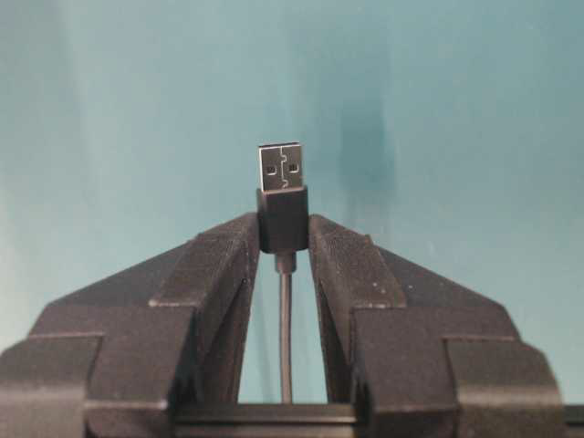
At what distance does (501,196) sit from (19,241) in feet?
0.535

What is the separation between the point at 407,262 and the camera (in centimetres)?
10.9

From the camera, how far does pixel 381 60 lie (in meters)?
0.187

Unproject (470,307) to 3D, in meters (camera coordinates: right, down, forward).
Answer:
(0.026, 0.012, 0.086)

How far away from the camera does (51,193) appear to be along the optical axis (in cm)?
19.9

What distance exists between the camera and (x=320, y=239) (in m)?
0.131

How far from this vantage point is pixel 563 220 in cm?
19.7

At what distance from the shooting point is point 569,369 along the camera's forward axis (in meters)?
0.210

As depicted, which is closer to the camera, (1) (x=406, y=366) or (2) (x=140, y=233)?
(1) (x=406, y=366)

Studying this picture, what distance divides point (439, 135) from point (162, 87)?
3.56 inches

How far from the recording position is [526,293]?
0.667 feet

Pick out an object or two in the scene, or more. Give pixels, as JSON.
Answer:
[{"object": "USB cable", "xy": [281, 205]}]

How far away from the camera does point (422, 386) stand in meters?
0.076

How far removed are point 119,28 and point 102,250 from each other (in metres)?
0.073

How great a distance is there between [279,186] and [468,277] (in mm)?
87

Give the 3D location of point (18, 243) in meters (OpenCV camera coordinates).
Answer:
(-0.092, 0.005, 0.203)

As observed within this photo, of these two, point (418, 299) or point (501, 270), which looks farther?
point (501, 270)

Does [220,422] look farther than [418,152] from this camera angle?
No
